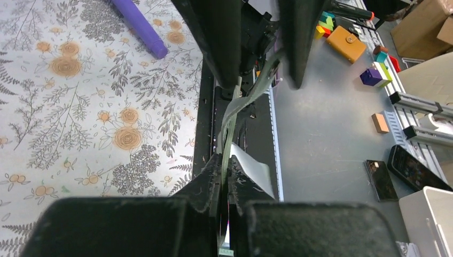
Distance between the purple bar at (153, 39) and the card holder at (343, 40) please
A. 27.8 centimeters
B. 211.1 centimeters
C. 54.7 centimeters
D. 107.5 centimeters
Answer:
C. 54.7 centimeters
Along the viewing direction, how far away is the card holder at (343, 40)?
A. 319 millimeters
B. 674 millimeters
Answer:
B. 674 millimeters
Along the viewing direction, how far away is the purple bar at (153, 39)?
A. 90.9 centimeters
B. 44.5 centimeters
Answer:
B. 44.5 centimeters
